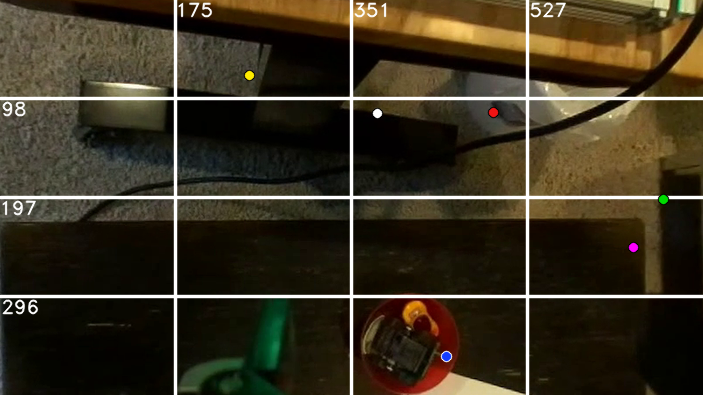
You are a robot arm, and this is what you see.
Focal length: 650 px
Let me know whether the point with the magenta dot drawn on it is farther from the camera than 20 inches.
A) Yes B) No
A
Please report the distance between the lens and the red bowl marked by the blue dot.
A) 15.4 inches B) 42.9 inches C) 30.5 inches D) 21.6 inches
C
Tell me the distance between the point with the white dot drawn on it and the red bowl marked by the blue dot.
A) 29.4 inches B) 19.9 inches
B
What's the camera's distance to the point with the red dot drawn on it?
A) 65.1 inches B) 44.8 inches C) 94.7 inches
B
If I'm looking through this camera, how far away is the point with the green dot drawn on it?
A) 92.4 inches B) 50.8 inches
B
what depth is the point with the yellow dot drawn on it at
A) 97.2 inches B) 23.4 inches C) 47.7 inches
C
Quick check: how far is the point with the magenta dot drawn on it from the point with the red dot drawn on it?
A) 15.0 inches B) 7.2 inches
A
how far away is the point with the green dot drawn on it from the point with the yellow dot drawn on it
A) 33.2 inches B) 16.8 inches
A
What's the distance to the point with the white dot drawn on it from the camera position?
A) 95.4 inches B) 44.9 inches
B
